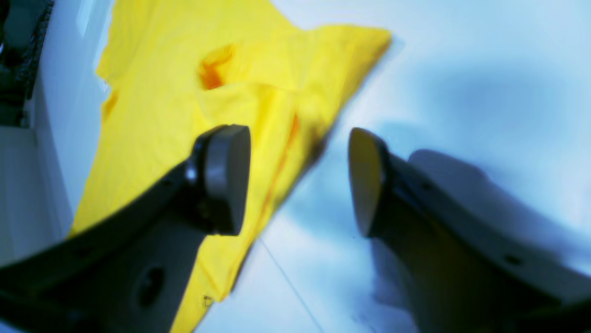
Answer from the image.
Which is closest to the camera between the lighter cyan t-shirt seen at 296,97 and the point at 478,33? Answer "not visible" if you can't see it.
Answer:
not visible
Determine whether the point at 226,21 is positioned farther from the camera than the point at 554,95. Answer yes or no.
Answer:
yes
